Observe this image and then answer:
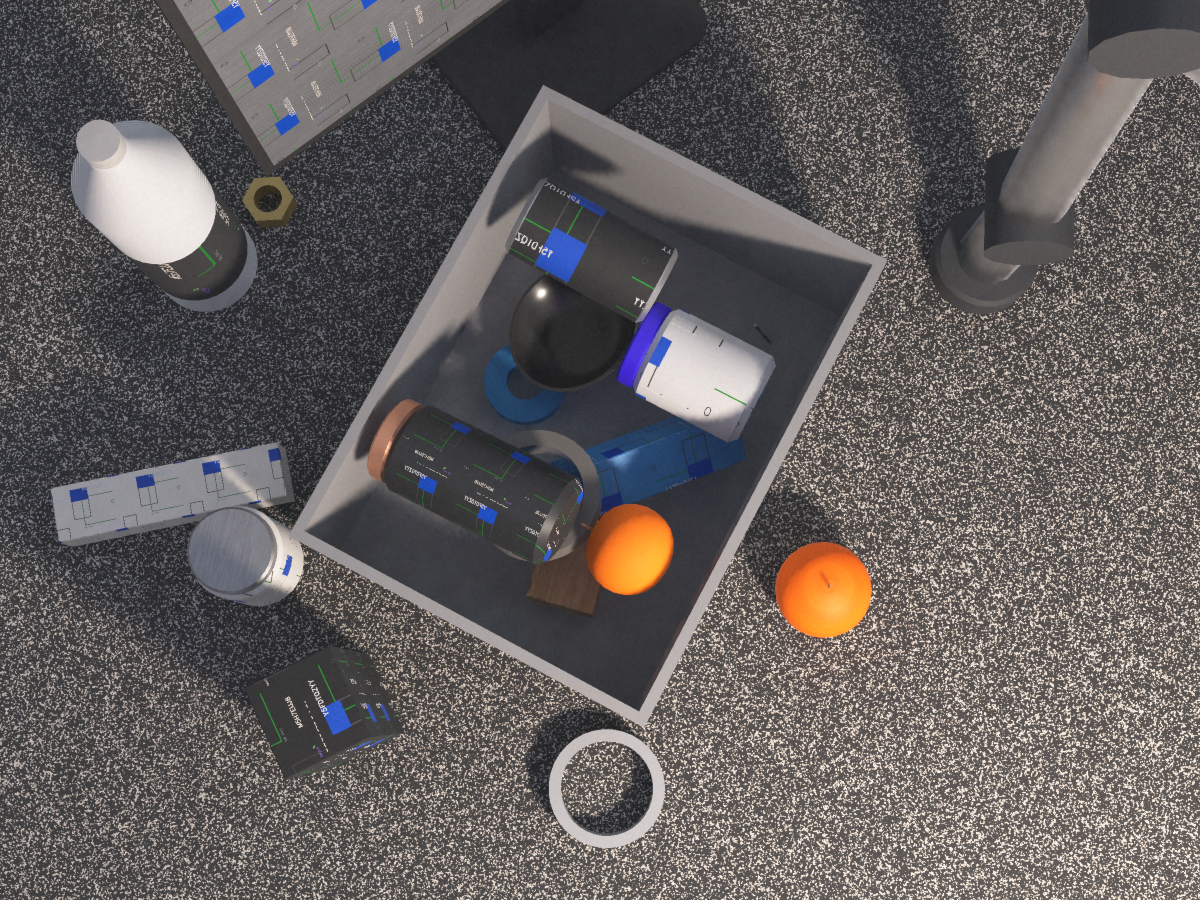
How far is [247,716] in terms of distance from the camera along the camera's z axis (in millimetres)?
1354

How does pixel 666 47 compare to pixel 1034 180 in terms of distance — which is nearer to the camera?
pixel 1034 180

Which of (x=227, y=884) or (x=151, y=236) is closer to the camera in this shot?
(x=151, y=236)

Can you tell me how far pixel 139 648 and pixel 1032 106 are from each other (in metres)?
0.91

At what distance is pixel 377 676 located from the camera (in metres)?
1.35

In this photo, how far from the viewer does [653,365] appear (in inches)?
49.61

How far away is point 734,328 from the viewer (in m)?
1.40

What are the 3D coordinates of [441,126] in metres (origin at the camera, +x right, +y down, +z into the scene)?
(-0.141, -0.287, 1.434)

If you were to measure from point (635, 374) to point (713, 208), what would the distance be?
15.2 centimetres

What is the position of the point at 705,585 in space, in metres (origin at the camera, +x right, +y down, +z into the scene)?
(0.078, 0.101, 1.201)

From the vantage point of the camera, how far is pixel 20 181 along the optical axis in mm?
1426

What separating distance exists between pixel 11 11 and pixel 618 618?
76.8 cm

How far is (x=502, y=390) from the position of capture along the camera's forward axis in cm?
137.4

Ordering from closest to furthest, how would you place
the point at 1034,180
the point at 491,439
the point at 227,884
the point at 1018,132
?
the point at 1034,180
the point at 491,439
the point at 227,884
the point at 1018,132

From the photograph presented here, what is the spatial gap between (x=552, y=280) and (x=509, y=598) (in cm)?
27.2

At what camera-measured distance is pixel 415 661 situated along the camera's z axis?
136.1 centimetres

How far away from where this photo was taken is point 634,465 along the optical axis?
1.30 metres

